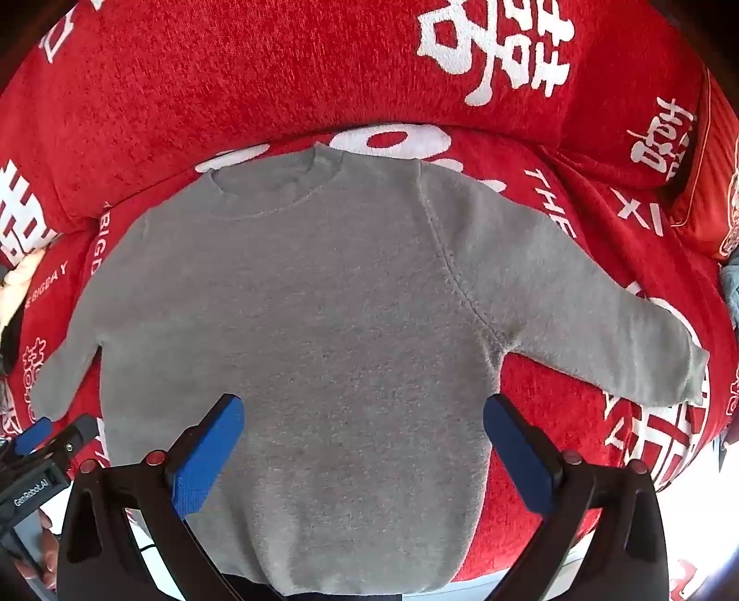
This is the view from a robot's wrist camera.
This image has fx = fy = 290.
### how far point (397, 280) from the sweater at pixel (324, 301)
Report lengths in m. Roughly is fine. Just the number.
0.06

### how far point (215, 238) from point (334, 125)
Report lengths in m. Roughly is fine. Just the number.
0.18

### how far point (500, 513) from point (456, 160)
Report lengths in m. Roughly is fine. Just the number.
0.35

